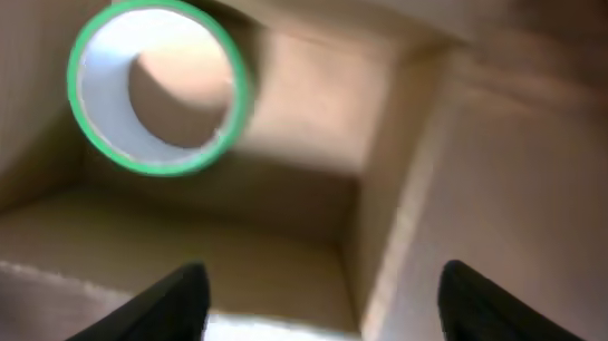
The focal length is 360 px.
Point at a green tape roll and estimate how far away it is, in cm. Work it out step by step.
Position in the image: (136, 23)
Edges: (91, 20), (224, 152)
Apparent size = √((224 - 91)² + (152 - 20)²) = 187 px
True size ≈ 9.2 cm
Depth = focal length × true size / apparent size = 360 × 9.2 / 187 = 17.7 cm
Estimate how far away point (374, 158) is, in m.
0.234
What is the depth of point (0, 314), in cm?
25.9
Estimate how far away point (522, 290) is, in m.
0.268
